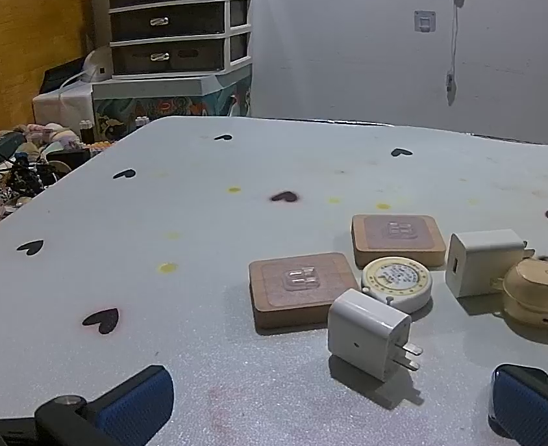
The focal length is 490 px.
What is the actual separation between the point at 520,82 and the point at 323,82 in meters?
0.528

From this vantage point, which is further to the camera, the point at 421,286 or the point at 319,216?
the point at 319,216

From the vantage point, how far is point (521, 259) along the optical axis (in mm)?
321

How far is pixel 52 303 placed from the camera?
1.166ft

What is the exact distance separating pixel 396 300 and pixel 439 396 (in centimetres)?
7.7

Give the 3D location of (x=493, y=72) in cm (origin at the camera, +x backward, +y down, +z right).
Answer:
(-111.8, -39.8, 55.2)

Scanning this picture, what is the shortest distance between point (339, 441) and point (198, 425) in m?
0.078

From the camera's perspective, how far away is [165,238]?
43.8 centimetres

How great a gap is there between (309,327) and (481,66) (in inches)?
41.90

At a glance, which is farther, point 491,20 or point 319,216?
point 491,20

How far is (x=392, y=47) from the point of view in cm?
118.0

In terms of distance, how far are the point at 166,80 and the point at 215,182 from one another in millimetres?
639

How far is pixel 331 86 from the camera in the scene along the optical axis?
4.189 ft

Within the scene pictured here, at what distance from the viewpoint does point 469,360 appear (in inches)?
10.99

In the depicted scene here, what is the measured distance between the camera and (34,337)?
0.319m

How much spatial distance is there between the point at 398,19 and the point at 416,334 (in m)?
1.052

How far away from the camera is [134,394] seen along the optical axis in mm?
113

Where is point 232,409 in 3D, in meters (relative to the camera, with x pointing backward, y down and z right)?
(-0.260, 0.104, -0.025)

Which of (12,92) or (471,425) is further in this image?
(12,92)

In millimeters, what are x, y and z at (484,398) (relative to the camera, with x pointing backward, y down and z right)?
(-250, 102, 121)

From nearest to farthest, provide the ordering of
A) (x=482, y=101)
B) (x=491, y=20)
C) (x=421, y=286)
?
(x=421, y=286)
(x=491, y=20)
(x=482, y=101)

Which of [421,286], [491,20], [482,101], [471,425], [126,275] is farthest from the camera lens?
[482,101]

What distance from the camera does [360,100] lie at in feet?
4.156
